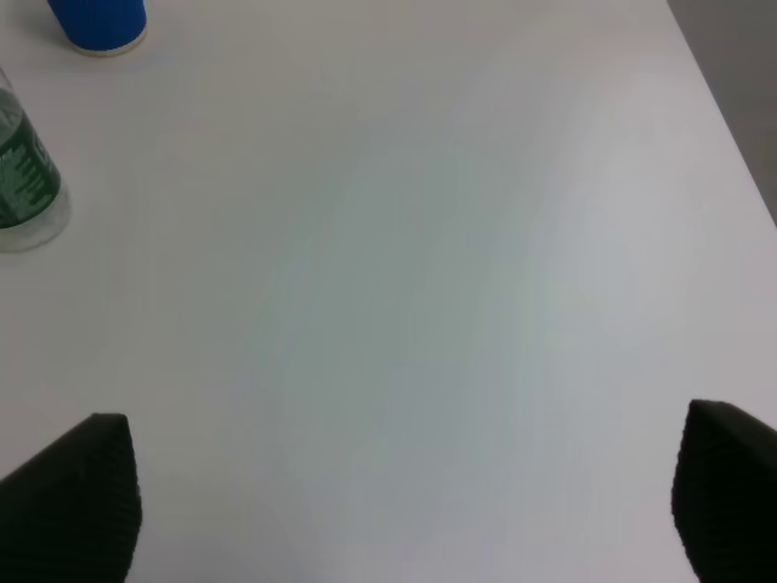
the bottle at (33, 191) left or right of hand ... Left.
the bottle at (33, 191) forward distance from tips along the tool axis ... 27.9 cm.
